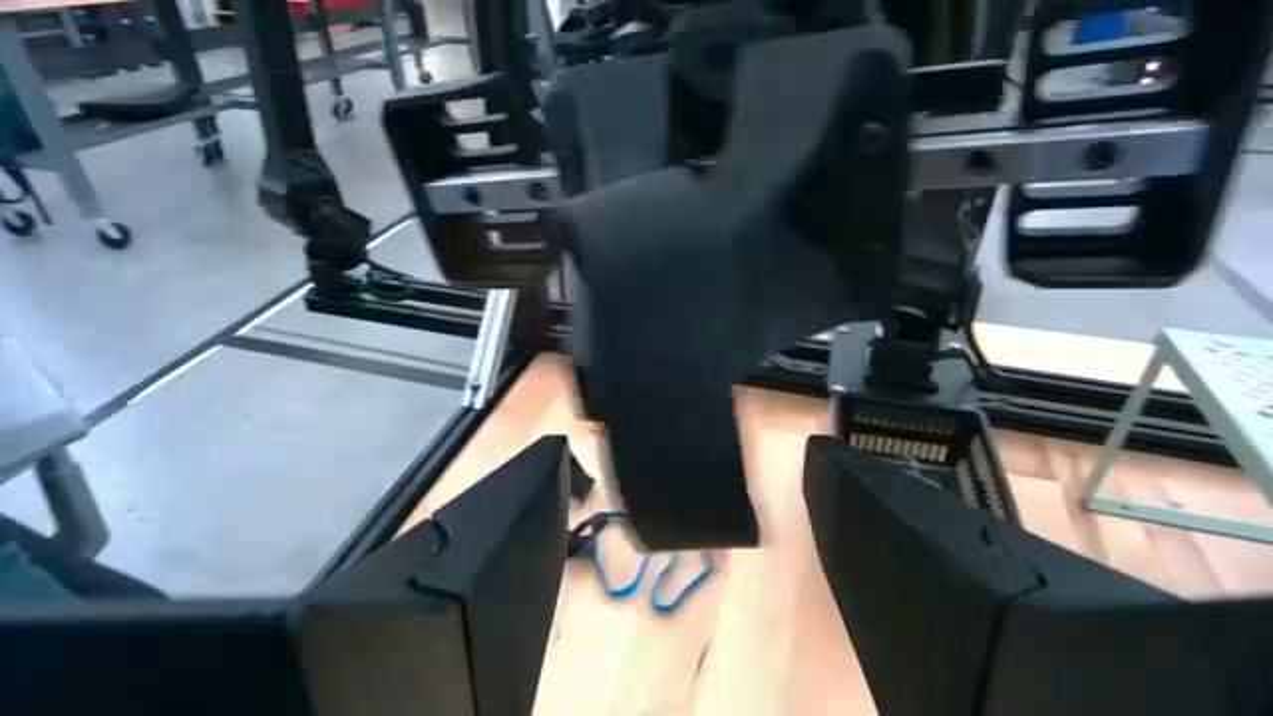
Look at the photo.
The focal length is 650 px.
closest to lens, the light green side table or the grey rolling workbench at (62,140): light green side table
